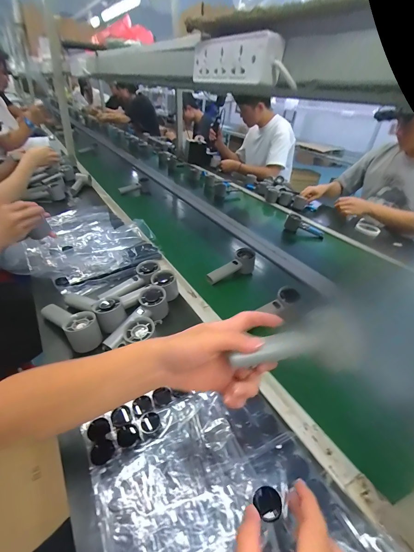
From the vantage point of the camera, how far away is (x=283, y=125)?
65.82 inches

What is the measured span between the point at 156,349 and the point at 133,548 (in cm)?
21.2

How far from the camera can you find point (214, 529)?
303mm

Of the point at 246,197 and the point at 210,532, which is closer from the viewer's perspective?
the point at 210,532

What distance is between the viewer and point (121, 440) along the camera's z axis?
36.6 cm

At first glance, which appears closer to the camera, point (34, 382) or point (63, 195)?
point (34, 382)

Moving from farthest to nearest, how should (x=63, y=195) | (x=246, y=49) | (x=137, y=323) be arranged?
(x=63, y=195) → (x=137, y=323) → (x=246, y=49)

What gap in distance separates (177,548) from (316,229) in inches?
40.39

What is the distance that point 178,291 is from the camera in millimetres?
661

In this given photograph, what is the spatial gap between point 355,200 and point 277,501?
4.077 ft

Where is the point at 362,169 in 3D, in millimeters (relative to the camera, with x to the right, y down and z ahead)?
(845, -577, 1448)

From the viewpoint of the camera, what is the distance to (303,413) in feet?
1.412

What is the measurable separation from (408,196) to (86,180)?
4.942 ft

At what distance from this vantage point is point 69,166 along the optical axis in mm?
1310

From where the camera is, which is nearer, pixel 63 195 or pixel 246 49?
pixel 246 49

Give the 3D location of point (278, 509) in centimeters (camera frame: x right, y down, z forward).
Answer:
(7.5, 24.8, 28.3)

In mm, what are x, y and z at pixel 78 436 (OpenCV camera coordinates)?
(-190, 236, 392)

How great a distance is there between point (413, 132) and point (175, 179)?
1442 millimetres

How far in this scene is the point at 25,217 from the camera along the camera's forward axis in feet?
1.918

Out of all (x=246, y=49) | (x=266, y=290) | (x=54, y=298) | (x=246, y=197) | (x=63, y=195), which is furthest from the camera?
(x=246, y=197)

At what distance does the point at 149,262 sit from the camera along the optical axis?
0.657 meters

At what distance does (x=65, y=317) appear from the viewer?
1.704 feet

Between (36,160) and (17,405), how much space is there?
1.066 metres
